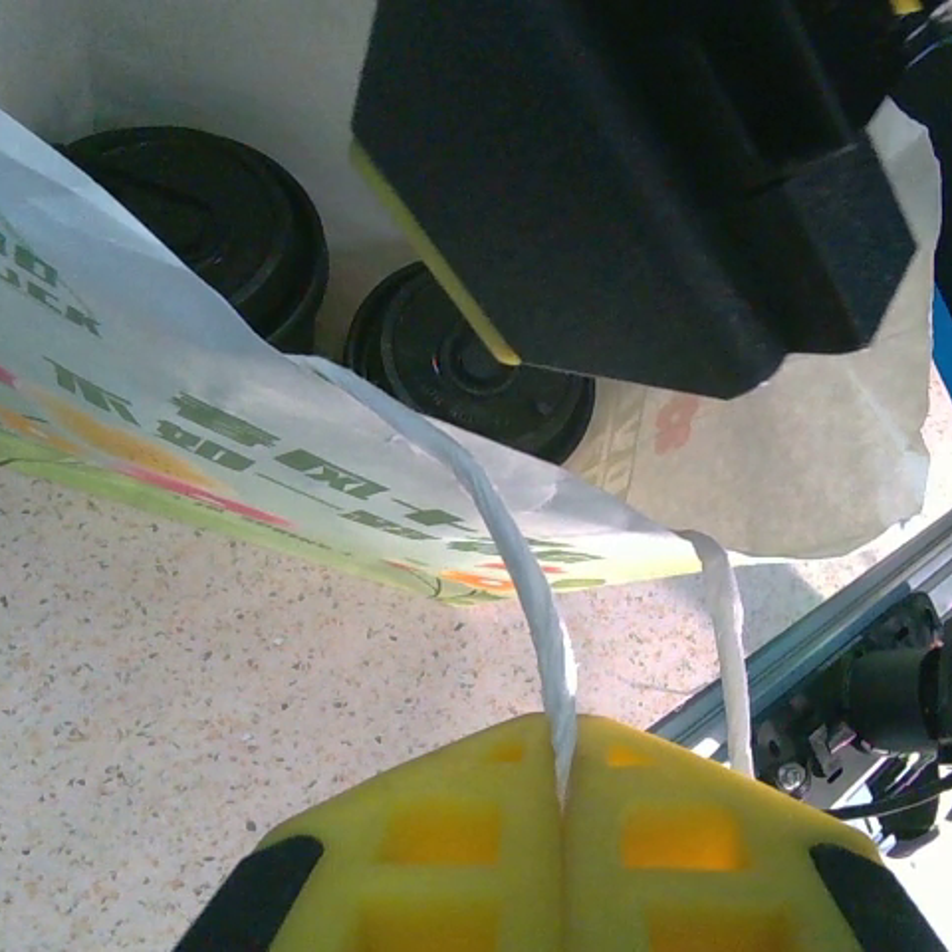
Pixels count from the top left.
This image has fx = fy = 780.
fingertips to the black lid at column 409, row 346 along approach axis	17.3 centimetres
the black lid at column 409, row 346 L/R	left
